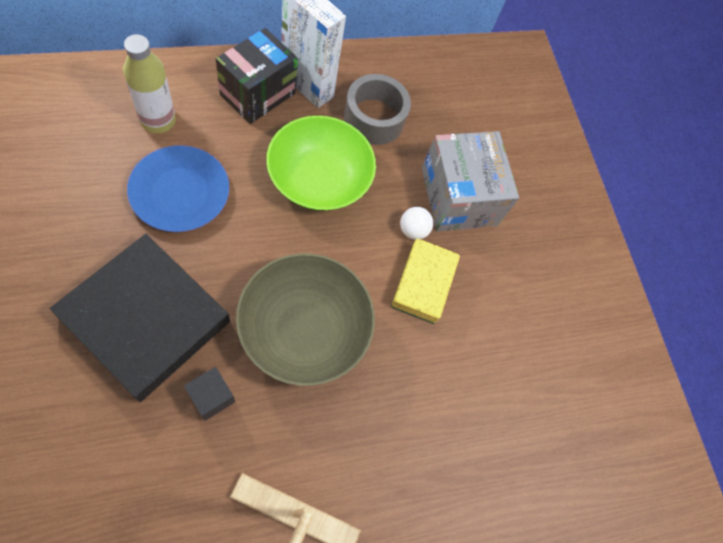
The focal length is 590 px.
Query: The plate seen at (178, 188) is how far from the camera? Reply in plain English.
Result: It's 85.6 centimeters away.
Query: The box seen at (142, 316) is how far from the camera? Reply in plain English.
Result: It's 74.7 centimeters away.
Query: The ball seen at (416, 223) is how far from the camera? Reply in plain English.
Result: It's 84.5 centimeters away.
Query: The spot at pixel (362, 378) is how far from the camera? Reply in plain English.
Result: It's 79.4 centimeters away.
